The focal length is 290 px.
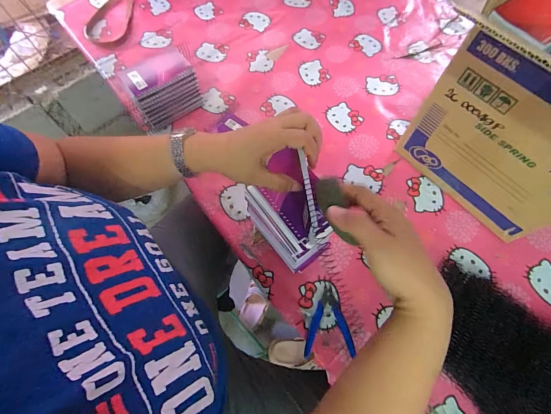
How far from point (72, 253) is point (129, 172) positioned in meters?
0.155

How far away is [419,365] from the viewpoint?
0.792 feet

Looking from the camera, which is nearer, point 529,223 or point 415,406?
point 415,406

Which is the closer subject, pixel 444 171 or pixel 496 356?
pixel 496 356

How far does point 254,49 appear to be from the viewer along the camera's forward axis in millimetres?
761

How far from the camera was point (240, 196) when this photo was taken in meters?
0.592

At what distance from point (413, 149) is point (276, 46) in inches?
17.70

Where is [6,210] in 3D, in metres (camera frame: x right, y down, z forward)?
(-0.193, 0.002, 0.207)

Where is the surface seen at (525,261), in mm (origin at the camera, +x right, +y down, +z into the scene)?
(467, 102, 540)

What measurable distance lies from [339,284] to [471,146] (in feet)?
1.061

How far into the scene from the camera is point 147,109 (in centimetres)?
60.4

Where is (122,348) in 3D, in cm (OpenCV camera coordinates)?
(-11.3, 10.4, 21.3)

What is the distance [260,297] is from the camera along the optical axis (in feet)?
3.724

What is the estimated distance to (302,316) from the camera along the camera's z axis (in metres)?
0.500

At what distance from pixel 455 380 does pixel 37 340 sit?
1.777ft

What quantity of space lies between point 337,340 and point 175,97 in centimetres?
57.6

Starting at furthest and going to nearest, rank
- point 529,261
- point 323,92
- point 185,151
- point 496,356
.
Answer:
point 323,92 → point 529,261 → point 496,356 → point 185,151

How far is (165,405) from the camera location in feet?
0.695

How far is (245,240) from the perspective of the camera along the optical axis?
553mm

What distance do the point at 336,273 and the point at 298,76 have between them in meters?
0.491

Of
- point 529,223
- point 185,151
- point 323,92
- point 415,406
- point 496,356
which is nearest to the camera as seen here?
point 415,406

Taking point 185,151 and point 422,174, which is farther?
point 422,174

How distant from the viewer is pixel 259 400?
457mm
